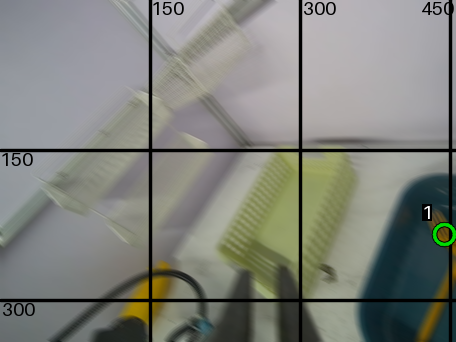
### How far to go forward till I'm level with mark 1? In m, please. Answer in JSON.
{"answer_m": 0.175}

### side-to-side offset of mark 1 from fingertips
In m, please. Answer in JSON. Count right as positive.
{"right_m": 0.268}

